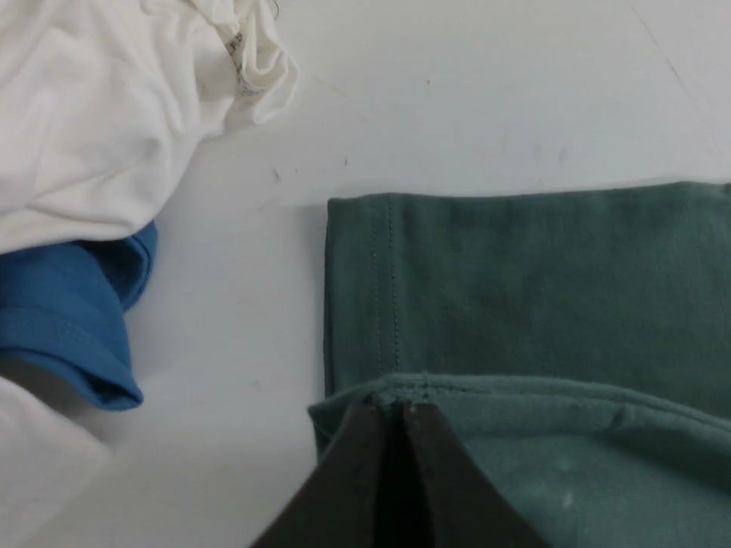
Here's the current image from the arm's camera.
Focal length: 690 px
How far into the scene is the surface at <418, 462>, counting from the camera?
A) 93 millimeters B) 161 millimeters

A)

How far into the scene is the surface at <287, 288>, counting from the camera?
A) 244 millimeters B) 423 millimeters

A)

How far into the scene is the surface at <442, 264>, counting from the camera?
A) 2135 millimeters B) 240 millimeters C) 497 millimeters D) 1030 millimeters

B)

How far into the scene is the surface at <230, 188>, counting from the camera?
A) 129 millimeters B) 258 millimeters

B)

